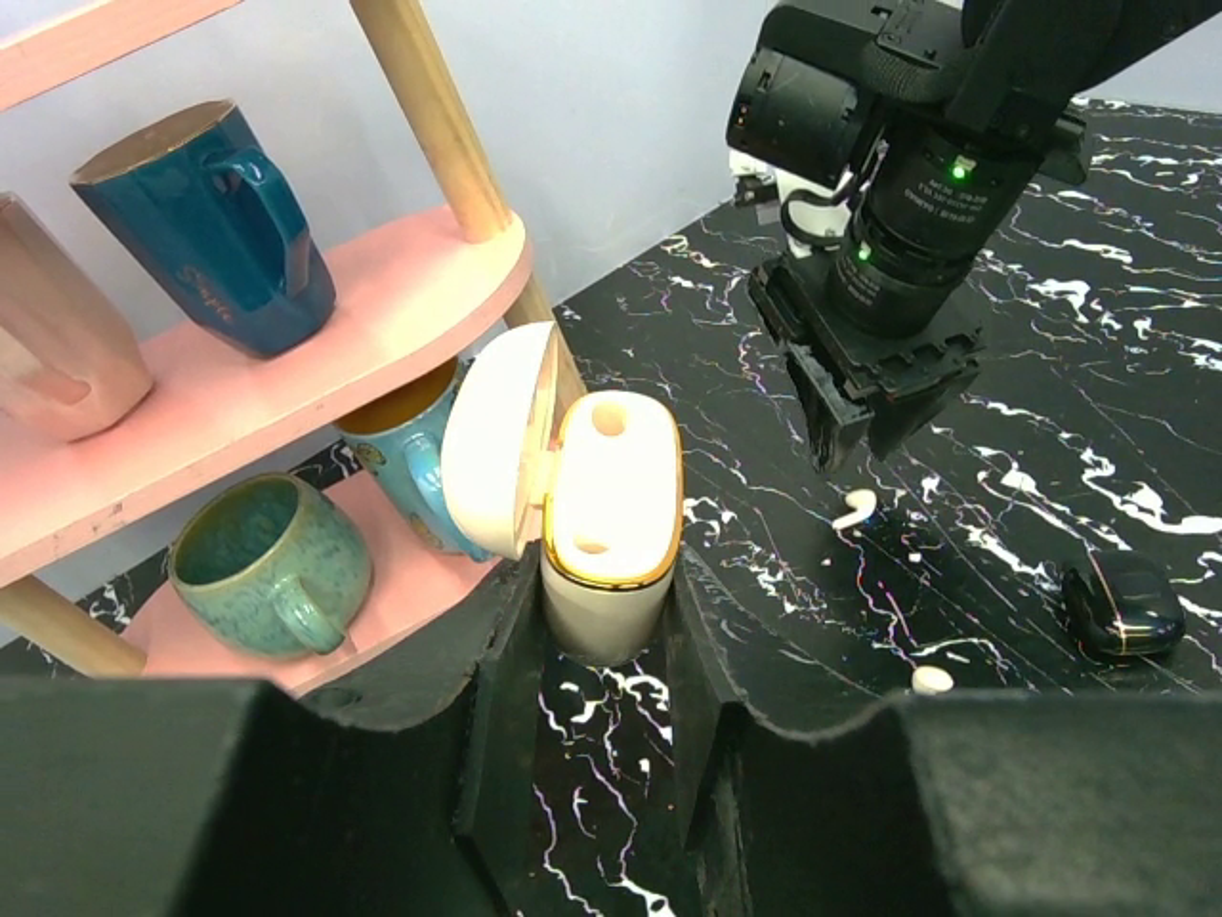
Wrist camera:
(1) Quick check: the teal ceramic mug located at [270, 564] wider than 16 cm? True or false?
Solution: False.
(2) Which object lies further away from the lens, the teal ceramic mug located at [270, 564] or the cream-white charging case located at [600, 495]? Answer in a sentence.
Solution: In terms of distance to the camera, between the teal ceramic mug located at [270, 564] and the cream-white charging case located at [600, 495] the larger belongs to the teal ceramic mug.
(3) What's farther from the viewpoint: the dark blue mug located at [188, 191] or the light blue mug located at [392, 434]? Answer in a sentence.
Solution: Given the dark blue mug located at [188, 191] and the light blue mug located at [392, 434], the farther one from the lens is the light blue mug.
